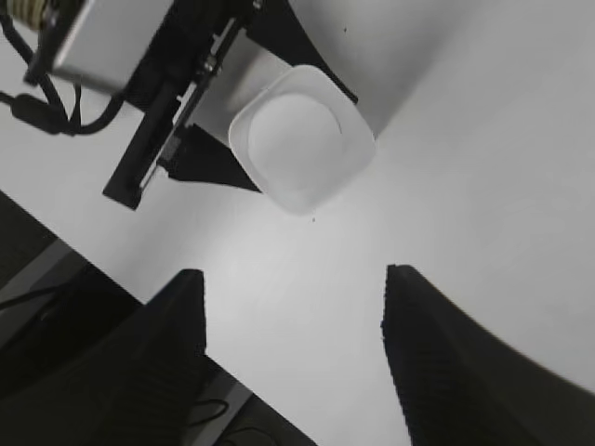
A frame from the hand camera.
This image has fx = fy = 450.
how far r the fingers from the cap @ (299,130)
8 centimeters.

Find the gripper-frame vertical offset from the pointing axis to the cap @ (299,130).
3 centimeters up.

